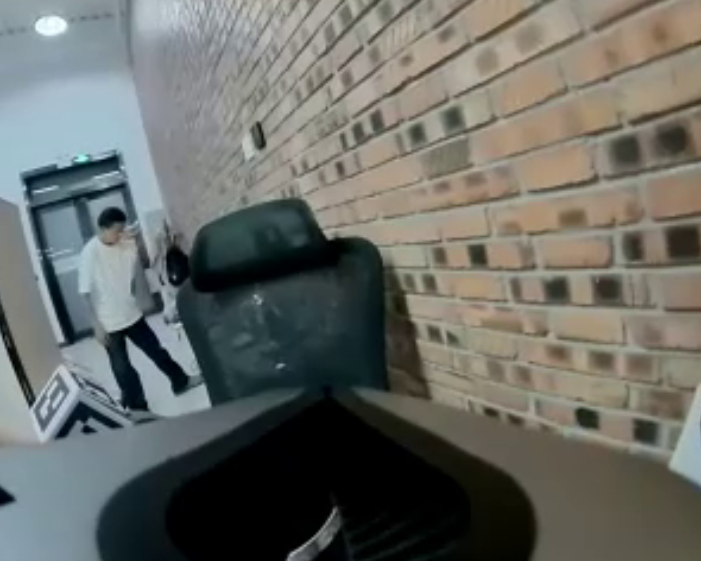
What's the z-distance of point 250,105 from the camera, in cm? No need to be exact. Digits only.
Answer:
117
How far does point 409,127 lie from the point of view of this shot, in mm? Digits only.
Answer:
614
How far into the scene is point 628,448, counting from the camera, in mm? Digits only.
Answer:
485
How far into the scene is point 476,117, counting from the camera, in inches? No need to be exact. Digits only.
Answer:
20
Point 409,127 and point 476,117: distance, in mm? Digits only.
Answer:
149
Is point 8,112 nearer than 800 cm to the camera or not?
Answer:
Yes
